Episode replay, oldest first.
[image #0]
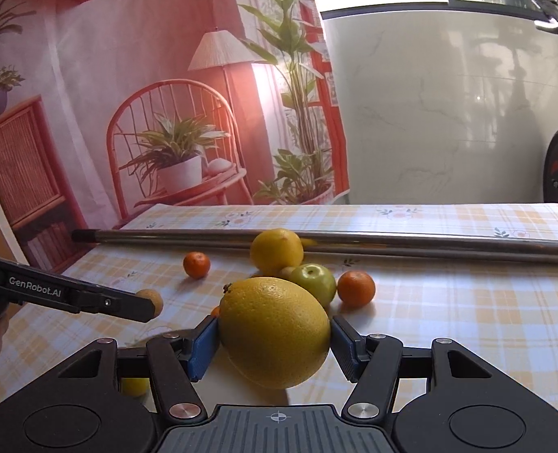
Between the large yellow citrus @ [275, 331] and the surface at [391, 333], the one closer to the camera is the large yellow citrus @ [275, 331].
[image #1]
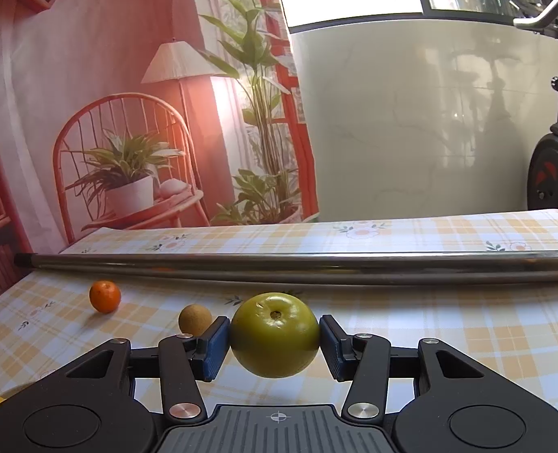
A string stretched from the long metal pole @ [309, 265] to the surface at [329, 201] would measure 1133mm.
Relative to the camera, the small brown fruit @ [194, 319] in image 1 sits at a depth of 219mm.
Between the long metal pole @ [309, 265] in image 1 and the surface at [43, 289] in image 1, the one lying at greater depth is the surface at [43, 289] in image 1.
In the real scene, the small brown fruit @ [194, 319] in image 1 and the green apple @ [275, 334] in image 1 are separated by 121mm, point to point.
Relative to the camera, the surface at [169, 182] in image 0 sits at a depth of 846mm.
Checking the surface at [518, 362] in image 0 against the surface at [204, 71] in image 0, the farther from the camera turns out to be the surface at [204, 71] in image 0.
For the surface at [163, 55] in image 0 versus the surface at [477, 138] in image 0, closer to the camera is the surface at [163, 55] in image 0.
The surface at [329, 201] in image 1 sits 1362mm from the camera.
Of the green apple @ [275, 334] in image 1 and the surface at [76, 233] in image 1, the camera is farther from the surface at [76, 233] in image 1.
